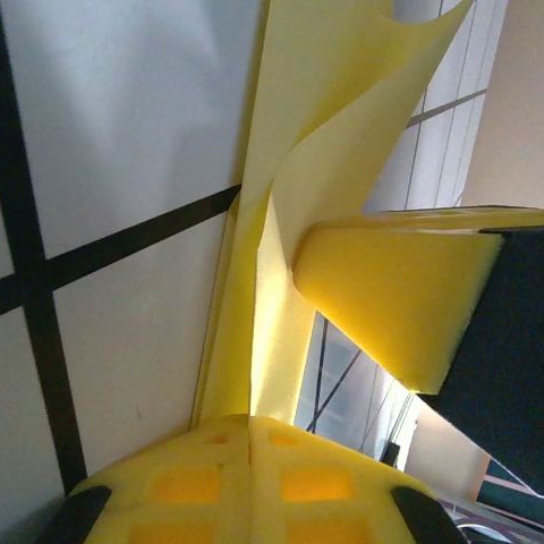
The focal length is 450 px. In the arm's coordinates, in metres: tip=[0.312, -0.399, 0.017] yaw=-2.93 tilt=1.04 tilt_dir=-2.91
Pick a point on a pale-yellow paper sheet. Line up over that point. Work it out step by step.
Pale-yellow paper sheet: pixel (346, 73)
Where the gripper would land: (209, 422)
Offset right in the image ~ 0.048 m
Offset up in the image ~ 0.068 m
Image right, in the arm's axes = (cos(yaw), sin(yaw)) = (cos(-2.93), sin(-2.93)) = (-0.978, -0.210)
Image up, in the arm's axes = (-sin(yaw), cos(yaw)) = (0.210, -0.978)
Move = offset right * image right + offset up * image up = 0.048 * (-0.978, -0.210) + 0.068 * (0.210, -0.978) = (-0.033, -0.077) m
New position = tip + move = (0.312, -0.399) + (-0.033, -0.077) = (0.279, -0.476) m
Distance to move = sqrt((-0.033)**2 + (-0.077)**2) = 0.084 m
Lined up to begin with (within 0.02 m)? 0.084 >= 0.02, so no
